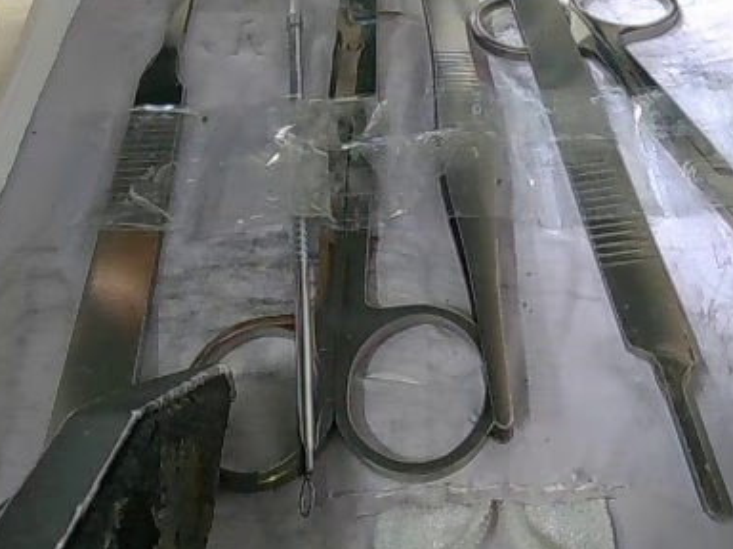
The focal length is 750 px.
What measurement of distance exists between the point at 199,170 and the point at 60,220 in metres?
0.024

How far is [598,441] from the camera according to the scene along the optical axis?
92 millimetres

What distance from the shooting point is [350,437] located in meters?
0.095

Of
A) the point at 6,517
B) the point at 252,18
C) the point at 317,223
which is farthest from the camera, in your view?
the point at 252,18

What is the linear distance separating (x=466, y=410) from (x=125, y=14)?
0.402 ft

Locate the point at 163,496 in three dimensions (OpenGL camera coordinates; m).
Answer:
(-0.021, -0.022, -0.075)

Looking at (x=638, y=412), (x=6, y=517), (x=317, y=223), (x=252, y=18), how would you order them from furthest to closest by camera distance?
(x=252, y=18), (x=317, y=223), (x=638, y=412), (x=6, y=517)

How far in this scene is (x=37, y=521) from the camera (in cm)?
6.1

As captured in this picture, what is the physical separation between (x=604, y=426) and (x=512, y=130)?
59 millimetres

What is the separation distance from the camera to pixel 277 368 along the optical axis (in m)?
0.106

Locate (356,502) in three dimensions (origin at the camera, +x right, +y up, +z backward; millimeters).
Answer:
(-1, -28, -91)

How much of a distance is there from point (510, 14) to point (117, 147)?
8.2 cm

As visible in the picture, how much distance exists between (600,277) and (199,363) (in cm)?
6.0

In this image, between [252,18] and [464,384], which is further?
[252,18]

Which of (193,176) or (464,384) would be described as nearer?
(464,384)

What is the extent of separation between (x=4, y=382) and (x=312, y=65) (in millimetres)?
81

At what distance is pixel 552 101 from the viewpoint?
5.38 inches

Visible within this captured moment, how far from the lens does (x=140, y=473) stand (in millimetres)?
70

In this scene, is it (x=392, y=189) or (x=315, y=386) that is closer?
(x=315, y=386)

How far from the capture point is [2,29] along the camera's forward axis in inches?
6.84

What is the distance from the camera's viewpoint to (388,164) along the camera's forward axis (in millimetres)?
129

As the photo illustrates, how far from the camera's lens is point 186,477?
8.2cm

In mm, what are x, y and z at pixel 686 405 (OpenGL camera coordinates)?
(42, -17, -95)
